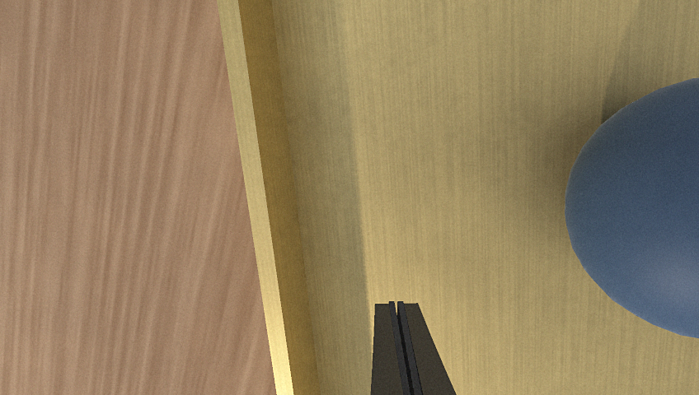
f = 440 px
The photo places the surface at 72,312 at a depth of 17.4 cm.
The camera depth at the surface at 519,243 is 13.3 cm.
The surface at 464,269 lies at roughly 13.8 cm from the camera.
